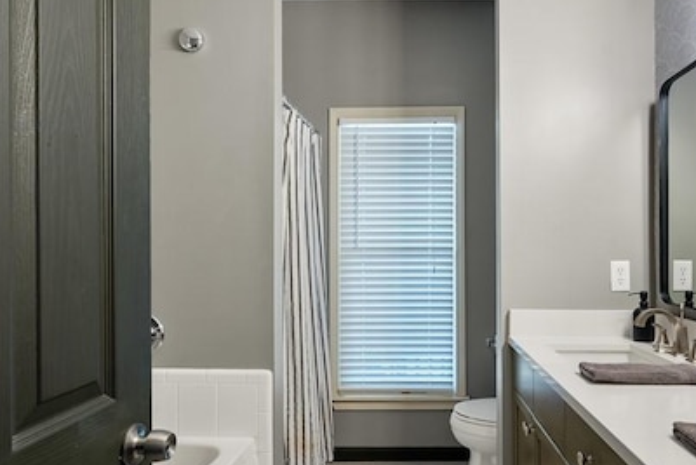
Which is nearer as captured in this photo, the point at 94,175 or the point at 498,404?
the point at 94,175

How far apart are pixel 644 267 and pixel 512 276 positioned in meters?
0.53

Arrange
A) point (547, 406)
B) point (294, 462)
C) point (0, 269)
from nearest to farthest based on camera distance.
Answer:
point (0, 269)
point (547, 406)
point (294, 462)

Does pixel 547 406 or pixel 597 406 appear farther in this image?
pixel 547 406

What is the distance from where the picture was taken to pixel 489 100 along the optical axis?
3035 millimetres

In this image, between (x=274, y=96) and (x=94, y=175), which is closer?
(x=94, y=175)

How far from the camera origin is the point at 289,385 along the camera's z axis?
2305 millimetres

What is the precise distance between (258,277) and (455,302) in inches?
52.8

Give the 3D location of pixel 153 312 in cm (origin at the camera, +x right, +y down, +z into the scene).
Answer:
(-78, 33, 223)

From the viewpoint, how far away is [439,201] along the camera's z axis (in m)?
3.08

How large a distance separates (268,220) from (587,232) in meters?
1.28

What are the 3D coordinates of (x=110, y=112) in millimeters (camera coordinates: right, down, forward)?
(-358, -182, 867)

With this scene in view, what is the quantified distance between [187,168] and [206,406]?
3.17 ft

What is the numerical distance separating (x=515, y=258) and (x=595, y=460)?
1.08m

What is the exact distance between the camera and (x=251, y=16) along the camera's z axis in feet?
7.27

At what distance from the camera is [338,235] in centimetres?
316

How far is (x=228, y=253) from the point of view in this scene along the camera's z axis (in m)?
2.19

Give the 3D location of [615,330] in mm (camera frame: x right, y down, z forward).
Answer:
(1057, 385, 1915)

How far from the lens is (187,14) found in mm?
2263

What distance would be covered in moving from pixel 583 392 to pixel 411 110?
226 centimetres

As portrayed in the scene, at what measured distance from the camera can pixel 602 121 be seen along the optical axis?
1.98 m

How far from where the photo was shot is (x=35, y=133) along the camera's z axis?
2.29 feet

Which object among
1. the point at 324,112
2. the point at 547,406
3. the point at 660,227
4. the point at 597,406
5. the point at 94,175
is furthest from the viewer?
the point at 324,112
